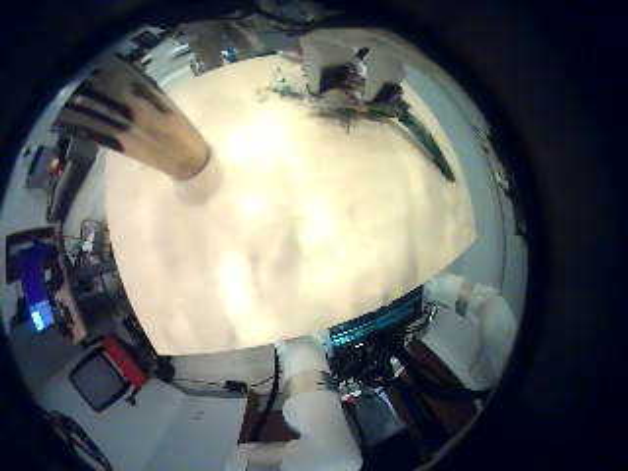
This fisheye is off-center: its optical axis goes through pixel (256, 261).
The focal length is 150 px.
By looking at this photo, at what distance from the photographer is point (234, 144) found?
0.242m

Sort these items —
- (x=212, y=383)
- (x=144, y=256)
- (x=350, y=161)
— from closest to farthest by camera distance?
(x=350, y=161) → (x=144, y=256) → (x=212, y=383)

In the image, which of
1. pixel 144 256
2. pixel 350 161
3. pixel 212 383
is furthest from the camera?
pixel 212 383

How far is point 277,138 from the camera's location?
23.1 cm

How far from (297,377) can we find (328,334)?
14.4 cm

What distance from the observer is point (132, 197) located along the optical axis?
0.942 feet

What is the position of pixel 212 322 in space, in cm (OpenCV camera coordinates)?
(-9.8, 13.7, 30.4)

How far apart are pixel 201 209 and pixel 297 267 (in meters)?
0.217

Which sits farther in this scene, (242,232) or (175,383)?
(175,383)

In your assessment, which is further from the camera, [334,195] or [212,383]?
[212,383]

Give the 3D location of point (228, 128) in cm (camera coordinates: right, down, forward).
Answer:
(-6.0, -27.7, 23.7)

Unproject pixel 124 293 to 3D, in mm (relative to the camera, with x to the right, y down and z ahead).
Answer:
(-1386, 337, 1184)

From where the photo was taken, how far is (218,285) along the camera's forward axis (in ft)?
0.948

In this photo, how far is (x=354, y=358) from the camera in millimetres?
361

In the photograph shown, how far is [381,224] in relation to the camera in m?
0.233

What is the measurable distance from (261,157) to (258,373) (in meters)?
1.611

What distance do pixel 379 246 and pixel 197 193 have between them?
379 mm

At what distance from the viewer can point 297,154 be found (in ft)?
0.764

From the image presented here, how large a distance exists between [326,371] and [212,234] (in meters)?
0.336

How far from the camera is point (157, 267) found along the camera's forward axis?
30.0 centimetres

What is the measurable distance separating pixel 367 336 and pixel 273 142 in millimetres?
533

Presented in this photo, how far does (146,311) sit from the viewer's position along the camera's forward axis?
32.7 cm
